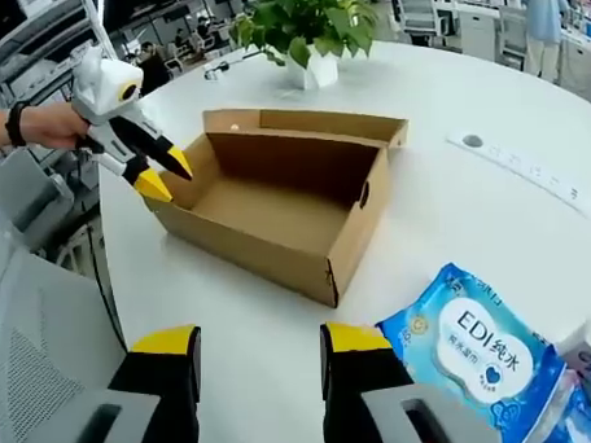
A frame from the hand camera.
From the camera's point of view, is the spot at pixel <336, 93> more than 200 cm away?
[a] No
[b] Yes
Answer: a
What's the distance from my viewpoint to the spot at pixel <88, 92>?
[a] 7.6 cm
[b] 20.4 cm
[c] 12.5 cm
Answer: b
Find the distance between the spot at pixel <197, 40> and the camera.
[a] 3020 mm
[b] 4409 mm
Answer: b
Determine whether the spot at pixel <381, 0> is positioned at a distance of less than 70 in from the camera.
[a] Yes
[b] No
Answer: b
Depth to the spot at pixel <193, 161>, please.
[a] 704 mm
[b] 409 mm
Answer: b
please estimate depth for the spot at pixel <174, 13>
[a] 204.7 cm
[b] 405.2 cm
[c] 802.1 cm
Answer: b
